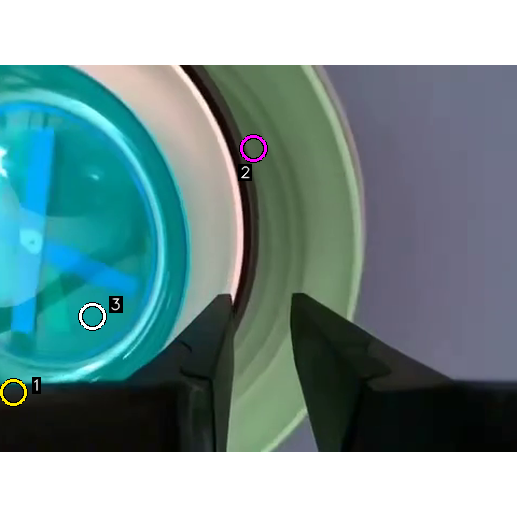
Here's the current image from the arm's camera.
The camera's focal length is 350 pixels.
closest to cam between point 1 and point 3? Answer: point 1
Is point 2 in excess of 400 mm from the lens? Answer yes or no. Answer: No
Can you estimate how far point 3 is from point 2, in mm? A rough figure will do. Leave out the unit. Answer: 115
